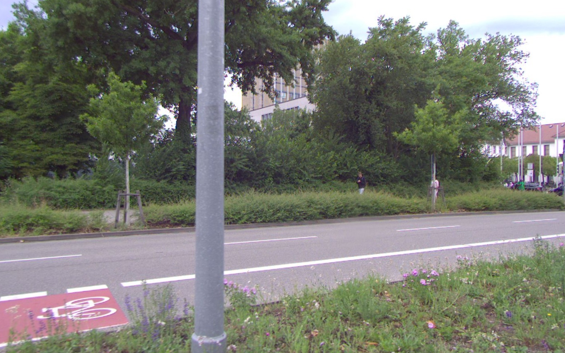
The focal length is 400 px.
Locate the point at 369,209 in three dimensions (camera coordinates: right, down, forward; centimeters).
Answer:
(346, 127, 1649)

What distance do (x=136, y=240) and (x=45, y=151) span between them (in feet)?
58.1

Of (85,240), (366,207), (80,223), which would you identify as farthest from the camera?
(366,207)

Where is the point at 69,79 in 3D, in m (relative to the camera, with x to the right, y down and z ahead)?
(-15.42, -6.79, 28.18)

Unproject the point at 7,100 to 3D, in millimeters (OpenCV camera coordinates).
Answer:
(-18467, -4930, 25821)

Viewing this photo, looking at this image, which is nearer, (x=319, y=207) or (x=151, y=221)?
(x=151, y=221)

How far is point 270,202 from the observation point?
14.3 metres

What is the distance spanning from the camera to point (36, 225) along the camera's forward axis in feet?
34.9

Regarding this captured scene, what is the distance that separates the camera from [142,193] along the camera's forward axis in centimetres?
1789

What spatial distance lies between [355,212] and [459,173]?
19.1 metres

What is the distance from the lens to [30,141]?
78.8 feet

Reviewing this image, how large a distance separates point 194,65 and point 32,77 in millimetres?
27302

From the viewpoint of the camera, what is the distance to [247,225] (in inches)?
508

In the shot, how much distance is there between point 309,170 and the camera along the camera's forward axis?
23.8 m

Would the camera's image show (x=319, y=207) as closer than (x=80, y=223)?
No

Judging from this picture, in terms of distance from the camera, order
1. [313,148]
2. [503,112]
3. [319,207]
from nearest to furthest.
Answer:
[319,207]
[313,148]
[503,112]

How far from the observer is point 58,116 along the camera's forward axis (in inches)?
983

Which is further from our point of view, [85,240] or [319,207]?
[319,207]

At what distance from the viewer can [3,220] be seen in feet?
35.5

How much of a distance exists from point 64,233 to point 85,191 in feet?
21.8

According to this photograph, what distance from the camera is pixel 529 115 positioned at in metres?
39.8

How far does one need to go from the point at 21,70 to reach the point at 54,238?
19261 mm

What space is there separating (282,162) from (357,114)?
28.8ft
